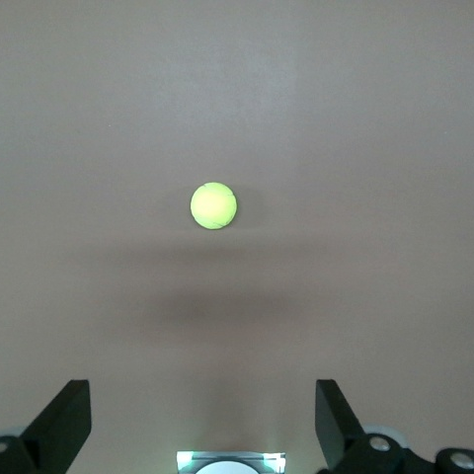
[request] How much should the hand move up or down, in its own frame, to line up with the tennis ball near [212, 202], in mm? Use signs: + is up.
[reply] 83
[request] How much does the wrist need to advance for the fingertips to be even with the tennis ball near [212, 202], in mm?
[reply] 373
